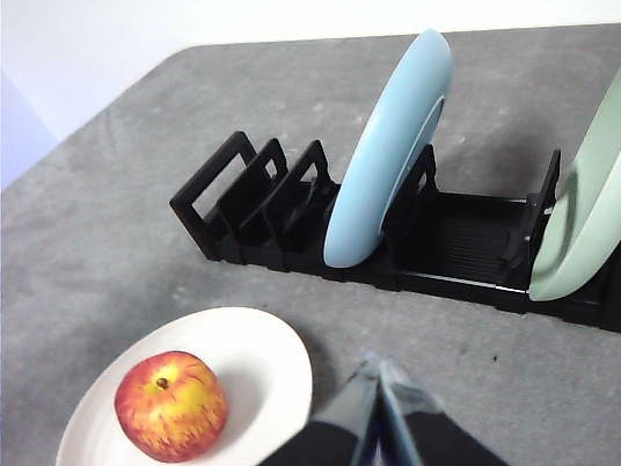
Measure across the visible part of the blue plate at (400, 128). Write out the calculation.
True size ≈ 18.0 cm
Edges: (332, 266), (444, 41)
Size in pixels = sqrt((444 - 332)^2 + (266 - 41)^2) = 251 px
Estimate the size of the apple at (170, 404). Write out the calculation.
True size ≈ 7.9 cm
Edges: (133, 367), (211, 446)
Size in pixels = sqrt((211 - 133)^2 + (446 - 367)^2) = 111 px
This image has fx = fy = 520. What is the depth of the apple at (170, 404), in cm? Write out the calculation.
Distance from the camera = focal length * true size / size in pixels = 520 * 7.9 / 111 = 37.0 cm
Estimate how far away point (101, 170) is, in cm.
73.8
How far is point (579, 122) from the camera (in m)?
0.551
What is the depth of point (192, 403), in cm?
35.0
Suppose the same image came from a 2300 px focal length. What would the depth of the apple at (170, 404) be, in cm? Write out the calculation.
Distance from the camera = focal length * true size / size in pixels = 2300 * 7.9 / 111 = 163.7 cm
